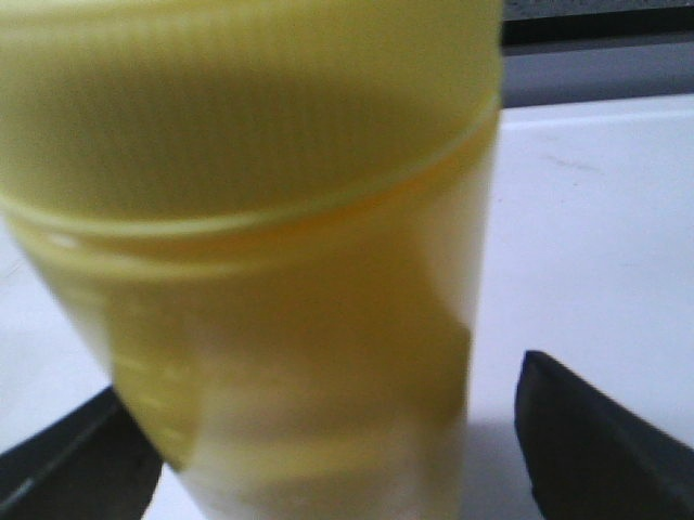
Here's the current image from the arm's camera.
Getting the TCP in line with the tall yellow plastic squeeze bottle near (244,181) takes 2.3 cm to the left and 4.6 cm up.
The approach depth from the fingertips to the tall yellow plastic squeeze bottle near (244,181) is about 0.6 cm.
